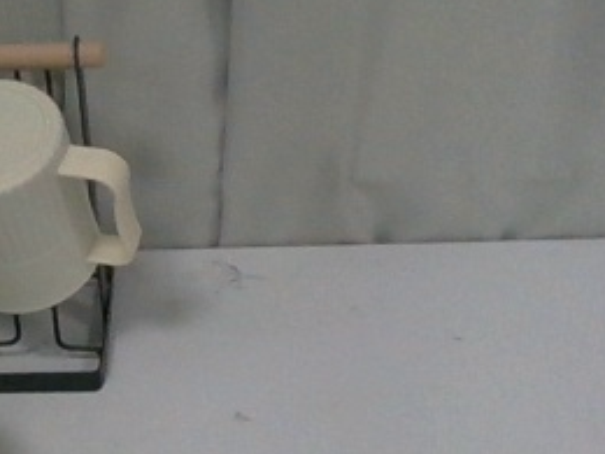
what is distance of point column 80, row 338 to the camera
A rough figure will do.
Around 52 centimetres
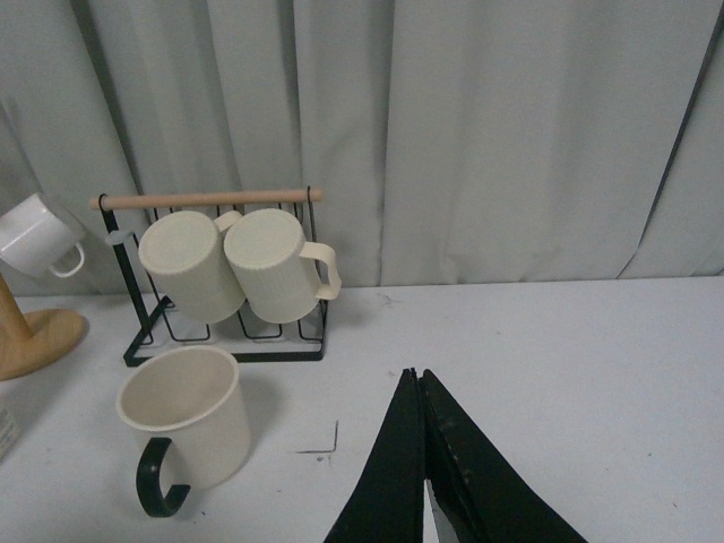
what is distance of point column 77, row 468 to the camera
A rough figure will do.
Around 39 centimetres
